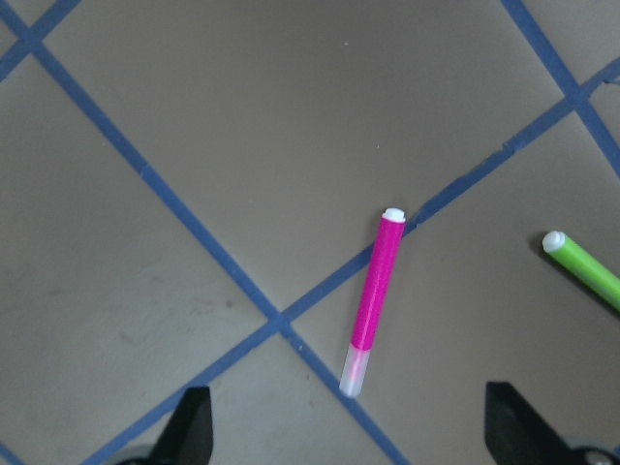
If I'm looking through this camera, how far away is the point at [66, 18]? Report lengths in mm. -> 264mm
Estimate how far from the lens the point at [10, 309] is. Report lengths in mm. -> 309mm
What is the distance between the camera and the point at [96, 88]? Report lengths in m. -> 0.272m
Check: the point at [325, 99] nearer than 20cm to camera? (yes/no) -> no
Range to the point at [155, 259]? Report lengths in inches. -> 11.8in
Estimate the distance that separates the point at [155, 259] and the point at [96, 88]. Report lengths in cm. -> 11.1cm
